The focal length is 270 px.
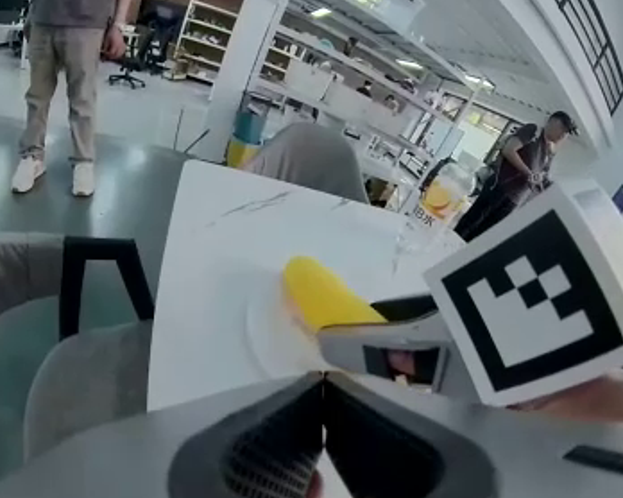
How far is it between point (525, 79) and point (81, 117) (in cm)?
499.7

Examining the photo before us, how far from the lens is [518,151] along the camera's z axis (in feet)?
5.451

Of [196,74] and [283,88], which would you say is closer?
[283,88]

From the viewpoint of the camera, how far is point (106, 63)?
3.748 m

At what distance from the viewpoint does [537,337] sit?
71mm

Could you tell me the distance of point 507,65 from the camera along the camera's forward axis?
2886 millimetres

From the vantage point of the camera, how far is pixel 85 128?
1.073 m

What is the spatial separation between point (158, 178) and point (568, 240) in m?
1.946

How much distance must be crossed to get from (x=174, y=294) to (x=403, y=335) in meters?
0.178

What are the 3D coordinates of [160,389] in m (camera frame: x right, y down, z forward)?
(-0.096, 0.090, 0.150)

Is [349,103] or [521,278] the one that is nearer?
[521,278]

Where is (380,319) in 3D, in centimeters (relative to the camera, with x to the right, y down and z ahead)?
(5.4, 5.6, 20.7)

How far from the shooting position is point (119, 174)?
1.471m

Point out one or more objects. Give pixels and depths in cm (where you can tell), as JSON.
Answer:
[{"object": "corn cob", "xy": [323, 289], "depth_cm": 23.1}, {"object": "person", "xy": [76, 13]}]

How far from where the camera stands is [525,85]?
3.055m

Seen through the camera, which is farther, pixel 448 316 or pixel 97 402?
pixel 97 402

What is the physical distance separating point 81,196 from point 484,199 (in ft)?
9.084

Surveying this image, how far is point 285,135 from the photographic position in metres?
0.759
